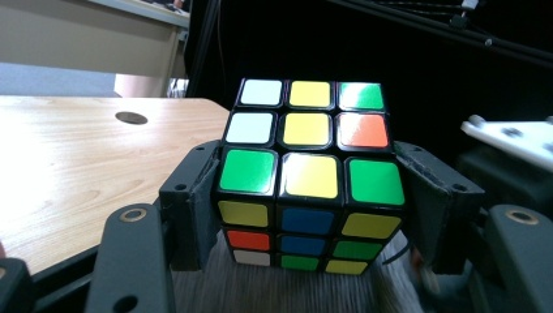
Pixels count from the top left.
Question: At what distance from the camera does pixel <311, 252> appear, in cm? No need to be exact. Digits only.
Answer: 11

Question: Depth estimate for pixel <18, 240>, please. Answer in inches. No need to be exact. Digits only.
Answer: 9

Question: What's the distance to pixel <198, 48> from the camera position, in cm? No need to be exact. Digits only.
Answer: 148

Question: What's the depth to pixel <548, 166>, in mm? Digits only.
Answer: 140

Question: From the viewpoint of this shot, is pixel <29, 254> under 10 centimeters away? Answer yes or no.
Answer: no

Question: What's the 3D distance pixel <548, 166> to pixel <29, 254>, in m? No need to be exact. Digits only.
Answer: 0.34

